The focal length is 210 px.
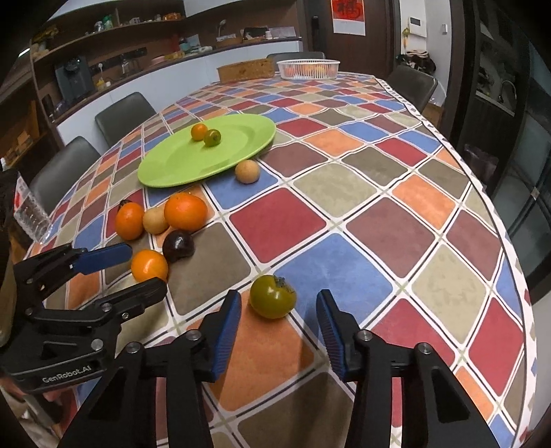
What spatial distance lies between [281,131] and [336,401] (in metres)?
0.345

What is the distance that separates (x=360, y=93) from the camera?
483 millimetres

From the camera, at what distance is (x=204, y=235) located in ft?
0.613

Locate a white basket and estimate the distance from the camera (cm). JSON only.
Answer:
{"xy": [307, 68], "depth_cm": 58.5}

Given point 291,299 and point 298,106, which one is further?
point 298,106

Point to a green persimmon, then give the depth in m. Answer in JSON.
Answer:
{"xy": [272, 296], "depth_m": 0.121}

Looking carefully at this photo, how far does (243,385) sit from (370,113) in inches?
18.84

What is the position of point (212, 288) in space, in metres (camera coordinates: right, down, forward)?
(-0.050, 0.039, 0.152)

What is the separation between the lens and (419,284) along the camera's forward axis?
0.134 m

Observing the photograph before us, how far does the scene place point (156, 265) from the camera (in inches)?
5.68

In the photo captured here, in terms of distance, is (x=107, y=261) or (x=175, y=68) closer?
(x=107, y=261)

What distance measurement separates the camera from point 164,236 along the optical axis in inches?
7.50

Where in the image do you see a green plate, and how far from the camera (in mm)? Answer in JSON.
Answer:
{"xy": [172, 169], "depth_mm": 268}

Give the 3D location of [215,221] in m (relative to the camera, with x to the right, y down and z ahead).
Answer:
(-0.061, -0.016, 0.197)

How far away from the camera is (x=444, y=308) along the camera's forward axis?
0.387 feet

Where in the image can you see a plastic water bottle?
(29, 210)

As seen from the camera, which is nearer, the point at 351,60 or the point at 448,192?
the point at 448,192

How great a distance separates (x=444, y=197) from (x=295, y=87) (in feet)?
1.927

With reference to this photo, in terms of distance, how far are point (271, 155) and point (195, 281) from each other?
187mm

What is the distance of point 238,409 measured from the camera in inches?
3.79

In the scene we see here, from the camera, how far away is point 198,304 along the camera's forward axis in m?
0.145
